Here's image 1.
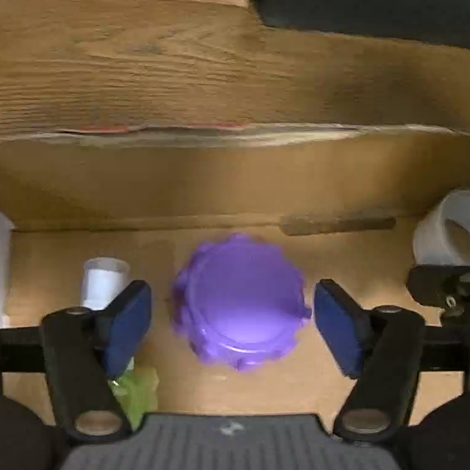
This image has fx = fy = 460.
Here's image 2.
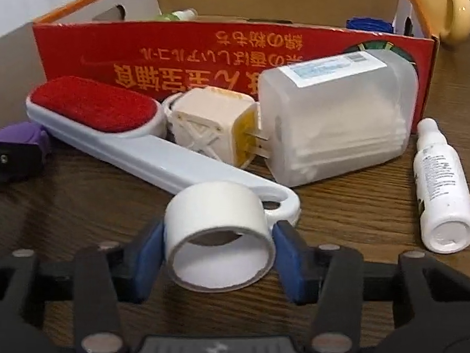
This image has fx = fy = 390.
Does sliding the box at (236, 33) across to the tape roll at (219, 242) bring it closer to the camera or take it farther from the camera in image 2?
Closer.
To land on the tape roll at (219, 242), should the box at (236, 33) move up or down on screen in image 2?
Down.
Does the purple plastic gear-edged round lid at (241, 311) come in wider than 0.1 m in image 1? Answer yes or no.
No.
